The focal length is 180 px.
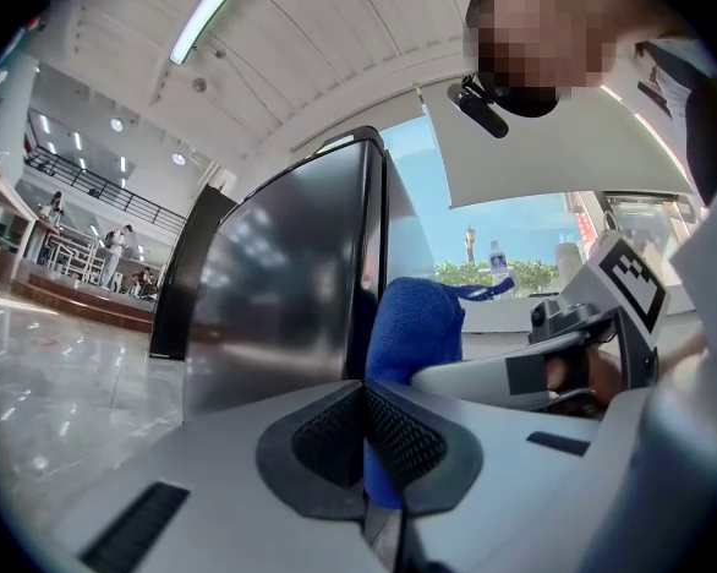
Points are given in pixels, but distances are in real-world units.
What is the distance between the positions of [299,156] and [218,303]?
8.498 feet

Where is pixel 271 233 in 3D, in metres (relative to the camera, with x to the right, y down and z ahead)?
(-0.097, -0.059, 0.191)

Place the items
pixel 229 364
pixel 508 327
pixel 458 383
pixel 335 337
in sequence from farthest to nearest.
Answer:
pixel 508 327, pixel 229 364, pixel 335 337, pixel 458 383

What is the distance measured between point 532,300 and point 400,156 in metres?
1.740

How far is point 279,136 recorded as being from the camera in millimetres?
2110

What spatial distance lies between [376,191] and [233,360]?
23.2cm

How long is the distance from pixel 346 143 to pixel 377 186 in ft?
0.229

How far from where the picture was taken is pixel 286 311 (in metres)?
0.151

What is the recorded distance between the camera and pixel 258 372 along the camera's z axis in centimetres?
15.1

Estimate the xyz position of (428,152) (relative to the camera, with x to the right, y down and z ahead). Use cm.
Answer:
(62.7, -121.5, 140.2)

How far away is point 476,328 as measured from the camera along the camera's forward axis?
0.478 m

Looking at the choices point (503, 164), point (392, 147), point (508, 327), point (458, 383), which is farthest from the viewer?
point (392, 147)

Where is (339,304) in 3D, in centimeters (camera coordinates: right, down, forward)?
(-1.3, 1.2, 12.8)

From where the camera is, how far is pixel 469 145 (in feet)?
3.875

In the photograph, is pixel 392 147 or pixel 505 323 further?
pixel 392 147

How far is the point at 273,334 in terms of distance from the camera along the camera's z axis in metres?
0.152

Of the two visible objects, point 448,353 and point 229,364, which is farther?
point 229,364

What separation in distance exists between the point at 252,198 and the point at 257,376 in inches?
9.88

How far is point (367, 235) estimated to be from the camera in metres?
0.139

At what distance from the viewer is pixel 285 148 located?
2.133 meters

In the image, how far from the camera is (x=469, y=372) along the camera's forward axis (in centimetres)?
8.5

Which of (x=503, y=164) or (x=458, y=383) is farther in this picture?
(x=503, y=164)
